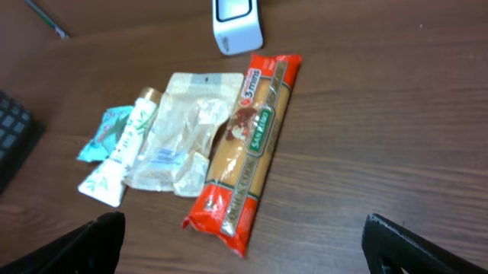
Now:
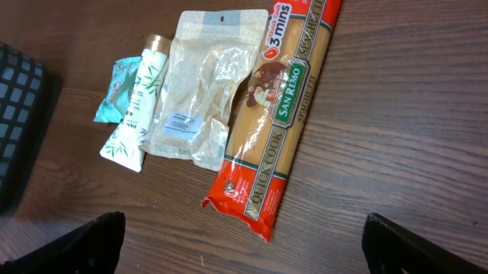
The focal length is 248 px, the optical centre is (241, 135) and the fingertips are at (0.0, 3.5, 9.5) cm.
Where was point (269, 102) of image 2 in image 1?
[244, 136]
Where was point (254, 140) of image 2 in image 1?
[231, 165]
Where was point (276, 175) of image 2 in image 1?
[250, 195]
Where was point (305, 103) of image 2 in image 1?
[272, 140]
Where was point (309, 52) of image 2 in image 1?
[274, 102]
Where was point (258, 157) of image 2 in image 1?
[234, 180]
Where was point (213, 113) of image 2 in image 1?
[196, 148]
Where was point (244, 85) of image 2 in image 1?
[222, 129]
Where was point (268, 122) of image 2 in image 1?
[243, 152]
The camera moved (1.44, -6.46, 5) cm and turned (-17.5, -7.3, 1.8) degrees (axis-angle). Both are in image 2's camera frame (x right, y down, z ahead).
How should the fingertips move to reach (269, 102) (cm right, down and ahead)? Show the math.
Match in image 1: (244, 136)
Lens distortion: small
Corrected for the turn = (244, 136) rotated by (17.5, 7.3, -1.8) degrees = (276, 57)
Disparity in y = 57 − 102 = -45 px
Pixels from centre = 57 − 135 = -78 px
Depth = (focal length × move down − pixels from centre × move ahead) ÷ disparity = (248 × (-6.46) − (-78) × 5) ÷ (-45) = (-1602.08 − (-390)) ÷ (-45) = -1212.08 ÷ (-45) = 26.9 cm
Right of the camera = (x − centre x) × depth ÷ focal length = (269 − 241) × 26.9 ÷ 248 = 3.0 cm
Down from the camera = (y − centre y) × depth ÷ focal length = (102 − 135) × 26.9 ÷ 248 = -3.6 cm
Offset = (right, down, depth) − fingertips = (3.0, -3.6, 26.9) − (0.0, 3.5, 9.5) = (3.0, -7.1, 17.4) cm
Is that point where the fingertips would close? no
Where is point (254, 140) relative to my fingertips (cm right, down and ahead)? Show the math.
Match in image 1: (231, 165)
Lens distortion: small
Corrected for the turn = (231, 165) rotated by (17.5, 7.3, -1.8) degrees = (263, 88)
Disparity in y = 88 − 140 = -52 px
Pixels from centre = 88 − 135 = -47 px
Depth = (focal length × move down − pixels from centre × move ahead) ÷ disparity = (248 × (-6.46) − (-47) × 5) ÷ (-52) = (-1602.08 − (-235)) ÷ (-52) = -1367.08 ÷ (-52) = 26.3 cm
Right of the camera = (x − centre x) × depth ÷ focal length = (254 − 241) × 26.3 ÷ 248 = 1.4 cm
Down from the camera = (y − centre y) × depth ÷ focal length = (140 − 135) × 26.3 ÷ 248 = 0.5 cm
Offset = (right, down, depth) − fingertips = (1.4, 0.5, 26.3) − (0.0, 3.5, 9.5) = (1.4, -3.0, 16.8) cm
Is that point where the fingertips would close? no
